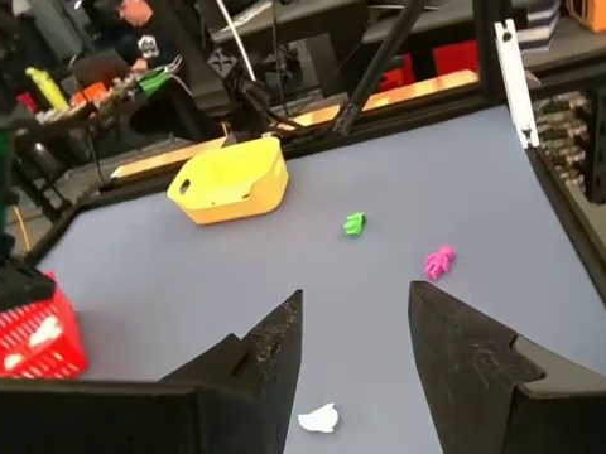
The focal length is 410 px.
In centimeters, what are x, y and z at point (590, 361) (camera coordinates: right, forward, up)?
(18.5, 25.6, -8.6)

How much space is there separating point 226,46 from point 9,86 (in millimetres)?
665

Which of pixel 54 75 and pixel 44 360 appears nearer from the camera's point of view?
pixel 44 360

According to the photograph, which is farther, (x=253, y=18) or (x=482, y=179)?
(x=253, y=18)

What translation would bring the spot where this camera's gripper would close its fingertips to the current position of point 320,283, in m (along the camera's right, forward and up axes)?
(0.005, 0.290, -0.035)

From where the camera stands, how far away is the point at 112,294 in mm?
509

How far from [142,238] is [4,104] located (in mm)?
284

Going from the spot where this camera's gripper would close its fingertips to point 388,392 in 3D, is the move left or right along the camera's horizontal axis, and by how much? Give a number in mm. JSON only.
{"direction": "right", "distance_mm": 48}

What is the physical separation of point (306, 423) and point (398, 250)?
7.31 inches

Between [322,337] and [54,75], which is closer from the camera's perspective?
[322,337]

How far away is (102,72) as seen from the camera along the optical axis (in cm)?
216.7

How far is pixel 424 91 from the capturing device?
65.7 cm

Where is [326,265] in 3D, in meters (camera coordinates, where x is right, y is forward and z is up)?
(0.024, 0.416, -0.039)

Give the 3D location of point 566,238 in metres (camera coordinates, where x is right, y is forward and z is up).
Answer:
(0.221, 0.337, -0.010)

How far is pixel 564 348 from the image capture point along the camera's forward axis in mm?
268

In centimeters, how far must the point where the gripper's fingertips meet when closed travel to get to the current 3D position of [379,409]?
20.6

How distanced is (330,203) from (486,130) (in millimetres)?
218

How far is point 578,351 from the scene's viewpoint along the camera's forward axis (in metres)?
0.263

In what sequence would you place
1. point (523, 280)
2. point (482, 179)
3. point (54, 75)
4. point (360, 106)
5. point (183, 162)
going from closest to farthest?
1. point (523, 280)
2. point (482, 179)
3. point (360, 106)
4. point (183, 162)
5. point (54, 75)

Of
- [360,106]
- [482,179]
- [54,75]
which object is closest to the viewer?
[482,179]

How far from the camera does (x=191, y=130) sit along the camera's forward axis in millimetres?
2273

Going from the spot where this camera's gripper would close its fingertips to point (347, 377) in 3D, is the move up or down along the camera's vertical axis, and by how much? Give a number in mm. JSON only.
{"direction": "down", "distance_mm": 94}

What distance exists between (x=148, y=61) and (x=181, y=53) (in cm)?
186.6

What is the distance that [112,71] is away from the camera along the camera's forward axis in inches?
84.58

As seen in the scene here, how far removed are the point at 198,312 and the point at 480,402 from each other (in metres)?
0.392

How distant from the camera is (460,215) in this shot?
0.406 meters

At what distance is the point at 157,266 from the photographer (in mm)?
524
